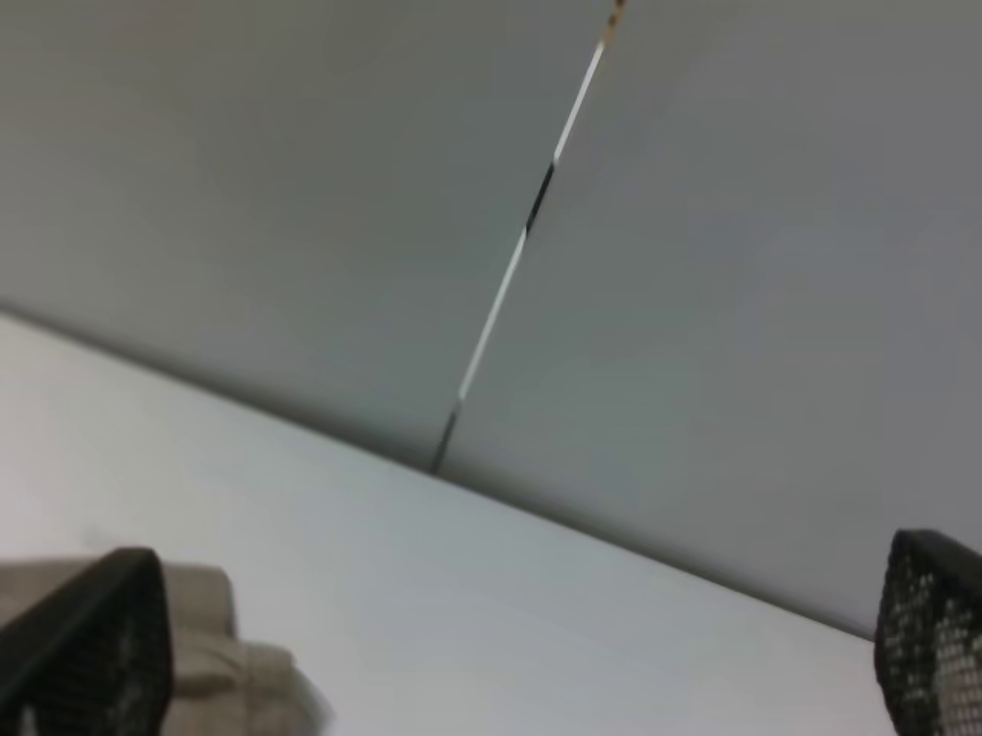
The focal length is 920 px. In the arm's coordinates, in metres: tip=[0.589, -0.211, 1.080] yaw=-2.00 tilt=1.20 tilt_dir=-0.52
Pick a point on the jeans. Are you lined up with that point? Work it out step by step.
Jeans: at (200, 652)
Spot straight below the gripper: below the picture
Error right in the picture ≈ -0.071 m
Error up in the picture ≈ 0.161 m
Picture right, in the arm's axes = (cos(yaw), sin(yaw)) = (cos(-2.00), sin(-2.00)) = (-0.416, -0.909)
Picture up, in the arm's axes = (-sin(yaw), cos(yaw)) = (0.909, -0.416)
Move = error right * picture right + error up * picture up = -0.071 * (-0.416, -0.909) + 0.161 * (0.909, -0.416) = (0.176, -0.002) m
Goal = tip + move = (0.589, -0.211) + (0.176, -0.002) = (0.765, -0.213) m
Length of the move = sqrt(0.176^2 + (-0.002)^2) = 0.176 m
Lined up (within 0.02 m)? 0.176 >= 0.02, so no
